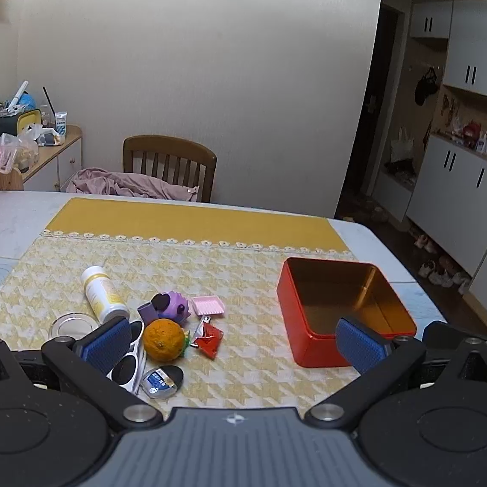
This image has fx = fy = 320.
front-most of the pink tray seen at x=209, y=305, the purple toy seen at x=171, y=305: purple toy
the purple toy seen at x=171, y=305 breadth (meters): 0.04
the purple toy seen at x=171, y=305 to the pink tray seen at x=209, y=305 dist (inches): 3
